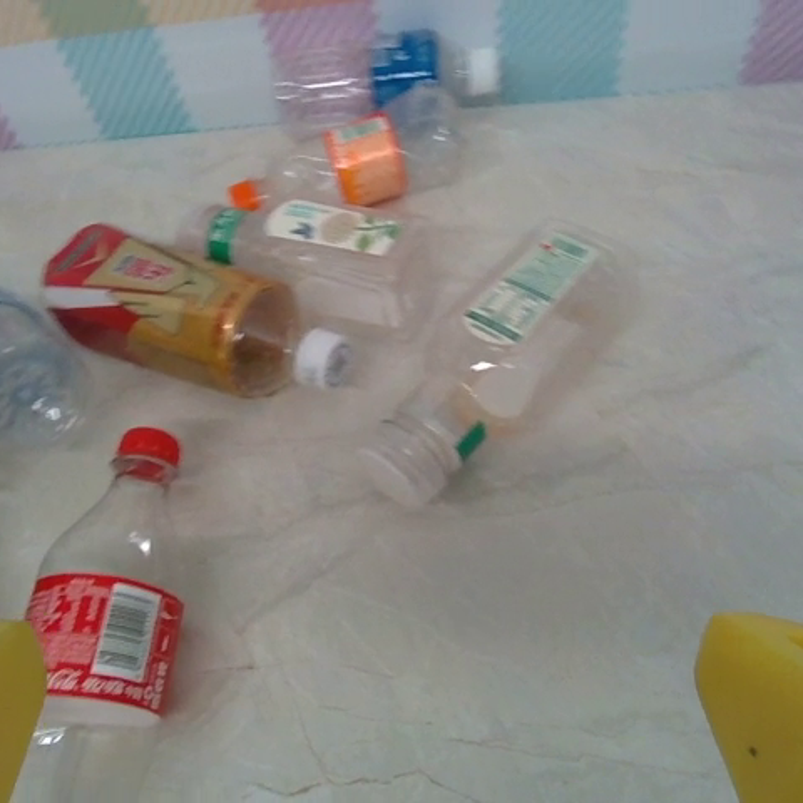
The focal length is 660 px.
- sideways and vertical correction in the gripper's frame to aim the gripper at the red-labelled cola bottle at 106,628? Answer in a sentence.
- The gripper should go 9.7 cm to the left and 11.3 cm down.
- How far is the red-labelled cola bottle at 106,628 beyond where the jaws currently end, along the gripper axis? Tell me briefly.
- Something like 11.6 cm.
